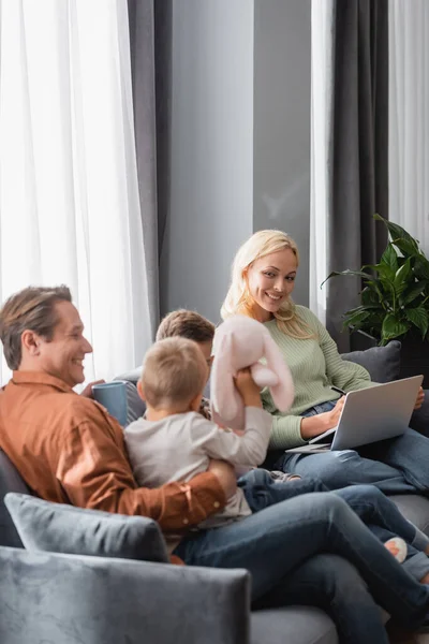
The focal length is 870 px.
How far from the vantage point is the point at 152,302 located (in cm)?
357

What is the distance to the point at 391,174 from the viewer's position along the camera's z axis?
5160 mm

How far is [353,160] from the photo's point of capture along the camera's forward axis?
14.3 ft

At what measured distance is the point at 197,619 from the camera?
148cm

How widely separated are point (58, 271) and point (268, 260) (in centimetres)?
72

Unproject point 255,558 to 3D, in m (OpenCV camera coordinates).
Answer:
(0.08, 0.49, 1.79)

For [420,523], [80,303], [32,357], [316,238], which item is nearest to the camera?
[32,357]

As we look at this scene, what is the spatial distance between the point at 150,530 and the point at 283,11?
2880mm

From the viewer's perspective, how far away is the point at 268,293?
3.00 meters

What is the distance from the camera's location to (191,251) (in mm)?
3924

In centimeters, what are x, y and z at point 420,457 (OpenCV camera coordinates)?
(66, 43, 279)

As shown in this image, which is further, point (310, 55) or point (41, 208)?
point (310, 55)

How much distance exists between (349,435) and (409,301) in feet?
5.41

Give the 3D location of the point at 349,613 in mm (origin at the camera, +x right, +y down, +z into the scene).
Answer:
(283, 611, 1826)

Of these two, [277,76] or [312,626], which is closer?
[312,626]

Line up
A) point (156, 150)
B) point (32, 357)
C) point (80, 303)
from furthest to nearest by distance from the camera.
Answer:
point (156, 150)
point (80, 303)
point (32, 357)

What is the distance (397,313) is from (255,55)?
1.37 metres

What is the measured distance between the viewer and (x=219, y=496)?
68.7 inches

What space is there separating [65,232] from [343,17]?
2198mm

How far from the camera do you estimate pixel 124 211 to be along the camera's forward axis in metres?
3.24

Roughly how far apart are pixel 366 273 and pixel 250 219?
105 centimetres

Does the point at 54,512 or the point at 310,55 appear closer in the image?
the point at 54,512

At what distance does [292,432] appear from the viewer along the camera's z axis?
2752 millimetres
